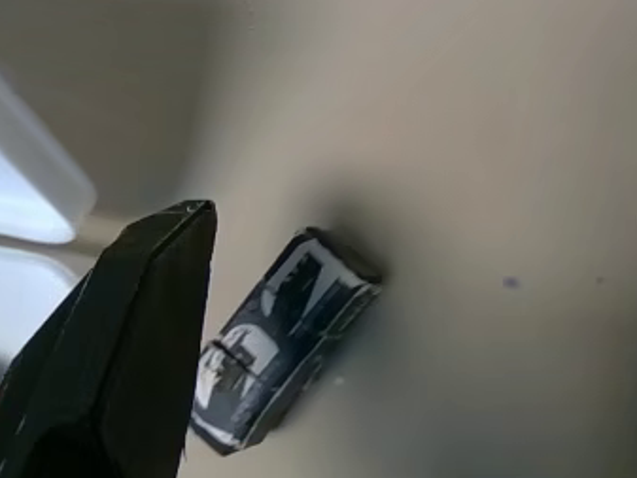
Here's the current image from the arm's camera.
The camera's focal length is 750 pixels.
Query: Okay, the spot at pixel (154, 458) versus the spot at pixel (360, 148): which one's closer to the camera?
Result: spot at pixel (154, 458)
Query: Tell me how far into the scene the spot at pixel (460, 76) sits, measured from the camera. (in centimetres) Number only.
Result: 13.7
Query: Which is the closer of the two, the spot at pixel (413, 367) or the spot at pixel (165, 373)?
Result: spot at pixel (165, 373)
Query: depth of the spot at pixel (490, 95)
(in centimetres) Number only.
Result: 13.4
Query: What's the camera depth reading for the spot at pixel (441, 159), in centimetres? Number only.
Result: 13.6
